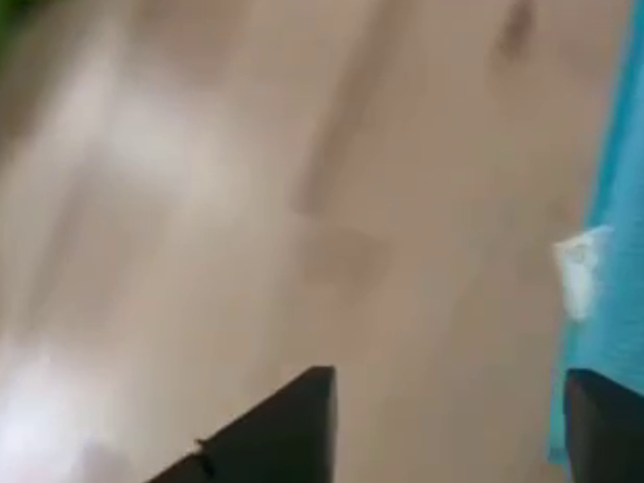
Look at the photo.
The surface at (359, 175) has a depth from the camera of 20 centimetres.
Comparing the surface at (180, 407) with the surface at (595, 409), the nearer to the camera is the surface at (595, 409).
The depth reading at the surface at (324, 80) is 21 centimetres.
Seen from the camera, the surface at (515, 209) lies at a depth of 17 centimetres.
